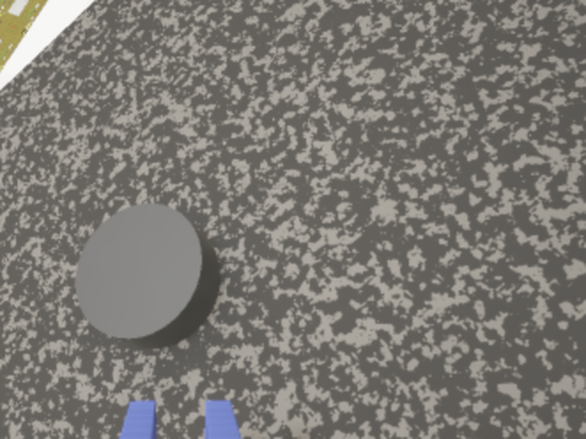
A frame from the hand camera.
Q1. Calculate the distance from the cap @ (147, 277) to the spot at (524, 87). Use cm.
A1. 16 centimeters

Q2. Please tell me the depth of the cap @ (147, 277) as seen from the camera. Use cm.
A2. 21 centimeters

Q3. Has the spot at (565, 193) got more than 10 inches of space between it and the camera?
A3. No

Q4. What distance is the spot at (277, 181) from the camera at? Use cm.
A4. 24 centimeters

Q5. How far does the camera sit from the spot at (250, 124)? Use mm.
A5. 257 millimeters

